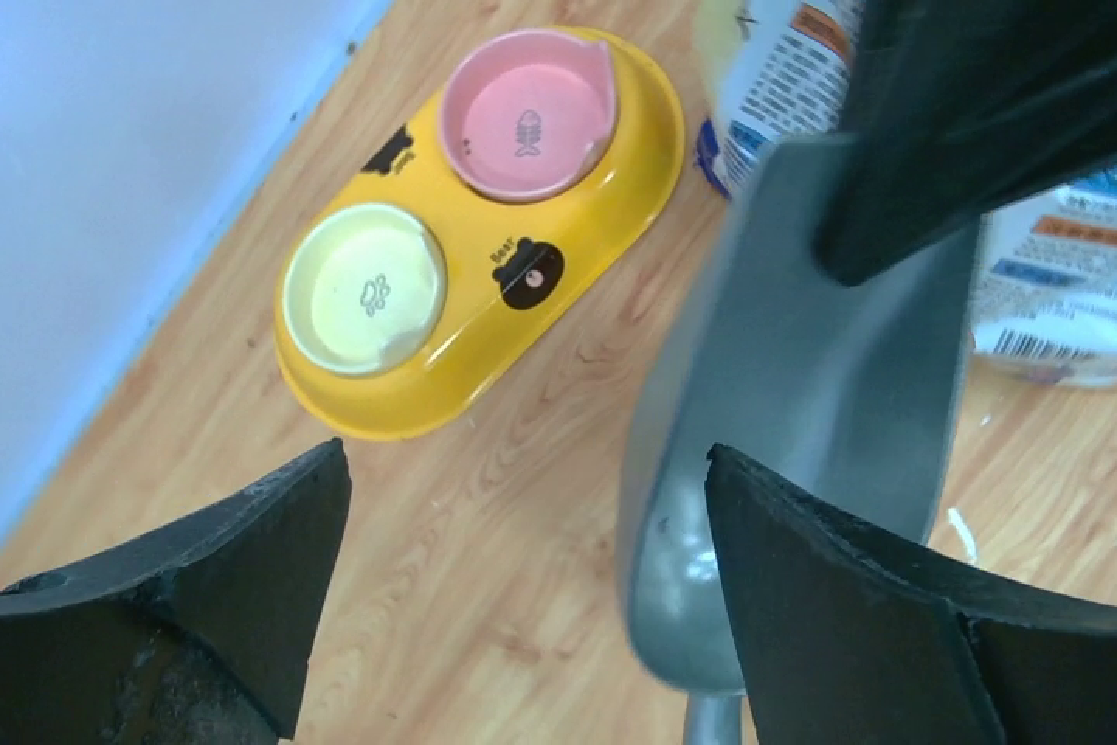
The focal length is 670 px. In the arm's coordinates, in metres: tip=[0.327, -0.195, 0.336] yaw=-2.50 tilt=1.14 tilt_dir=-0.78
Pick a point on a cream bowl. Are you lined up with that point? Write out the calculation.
Cream bowl: at (363, 291)
Spot straight below the gripper: (670, 509)
Gap right in the picture ≈ -0.222 m
Gap up in the picture ≈ 0.163 m
Picture right, in the arm's axes = (cos(yaw), sin(yaw)) = (cos(-2.50), sin(-2.50)) = (-0.801, -0.598)
Picture up, in the arm's axes = (-sin(yaw), cos(yaw)) = (0.598, -0.801)
Move = gap right × picture right + gap up × picture up = -0.222 × (-0.801, -0.598) + 0.163 × (0.598, -0.801) = (0.275, 0.002) m
Target = tip + move = (0.327, -0.195) + (0.275, 0.002) = (0.602, -0.193) m
Length of the move = √(0.275² + 0.002²) = 0.275 m
Lined up (within 0.02 m)? 0.275 ≥ 0.02, so no
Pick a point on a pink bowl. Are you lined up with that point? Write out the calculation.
Pink bowl: at (528, 117)
Spot straight below the gripper: (670, 509)
Gap right in the picture ≈ -0.091 m
Gap up in the picture ≈ 0.286 m
Picture right, in the arm's axes = (cos(yaw), sin(yaw)) = (cos(-2.50), sin(-2.50)) = (-0.801, -0.598)
Picture up, in the arm's axes = (-sin(yaw), cos(yaw)) = (0.598, -0.801)
Move = gap right × picture right + gap up × picture up = -0.091 × (-0.801, -0.598) + 0.286 × (0.598, -0.801) = (0.244, -0.175) m
Target = tip + move = (0.327, -0.195) + (0.244, -0.175) = (0.571, -0.370) m
Length of the move = √(0.244² + (-0.175)²) = 0.300 m
Lined up (within 0.02 m)? 0.300 ≥ 0.02, so no
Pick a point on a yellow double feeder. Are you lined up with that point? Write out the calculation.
Yellow double feeder: at (639, 171)
Spot straight below the gripper: (670, 509)
Gap right in the picture ≈ -0.008 m
Gap up in the picture ≈ 0.231 m
Picture right, in the arm's axes = (cos(yaw), sin(yaw)) = (cos(-2.50), sin(-2.50)) = (-0.801, -0.598)
Picture up, in the arm's axes = (-sin(yaw), cos(yaw)) = (0.598, -0.801)
Move = gap right × picture right + gap up × picture up = -0.008 × (-0.801, -0.598) + 0.231 × (0.598, -0.801) = (0.145, -0.180) m
Target = tip + move = (0.327, -0.195) + (0.145, -0.180) = (0.472, -0.375) m
Length of the move = √(0.145² + (-0.180)²) = 0.231 m
Lined up (within 0.02 m)? 0.231 ≥ 0.02, so no
